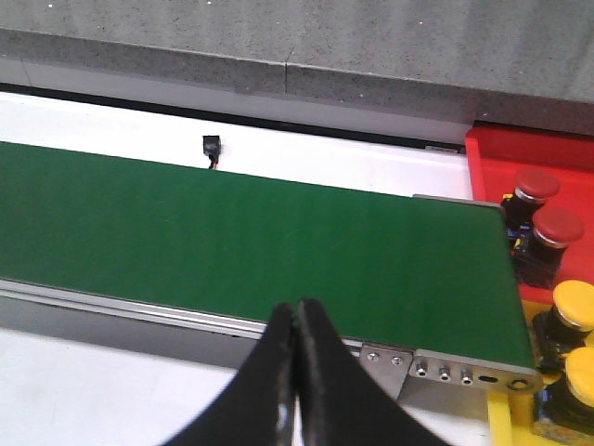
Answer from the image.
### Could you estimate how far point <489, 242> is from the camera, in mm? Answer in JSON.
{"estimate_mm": 366}

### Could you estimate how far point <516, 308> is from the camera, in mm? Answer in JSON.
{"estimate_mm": 323}

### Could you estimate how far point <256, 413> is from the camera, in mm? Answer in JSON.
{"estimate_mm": 68}

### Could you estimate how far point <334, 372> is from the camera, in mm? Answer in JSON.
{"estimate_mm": 79}

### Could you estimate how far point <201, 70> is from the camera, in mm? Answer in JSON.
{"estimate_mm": 543}

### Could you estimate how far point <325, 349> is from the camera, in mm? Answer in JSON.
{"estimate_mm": 87}

